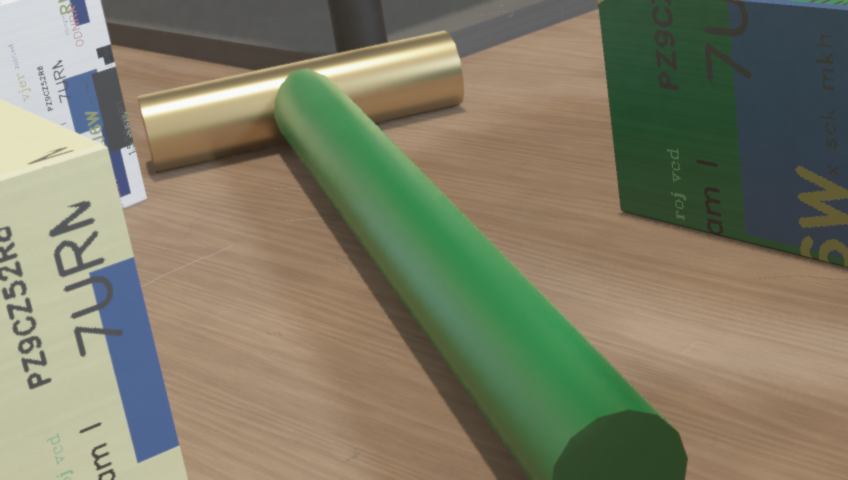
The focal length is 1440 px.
Which is closer to the camera if you compare the hammer located at (430, 249) and the surface at (553, 368)?
Answer: The surface at (553, 368).
How far away from the viewer does the surface at (697, 288) sit? Roughly is fine.
Answer: 34 centimeters.
Taking 21 centimeters as the threshold, is the surface at (778, 127) beyond it from the camera? (yes/no)
Answer: Yes.
Can you see whether the surface at (607, 475) or the surface at (339, 66) is farther from the camera?
Answer: The surface at (339, 66).
Tell me the distance from the viewpoint to the surface at (12, 147). Roughly is fine.
Answer: 25 centimeters.
What is the distance between the camera and the surface at (407, 76)? Roughly is fine.
Answer: 50 centimeters.
Between the surface at (697, 288) and the hammer located at (430, 249), what's the distance? Roughly is fine.
Answer: 7 centimeters.
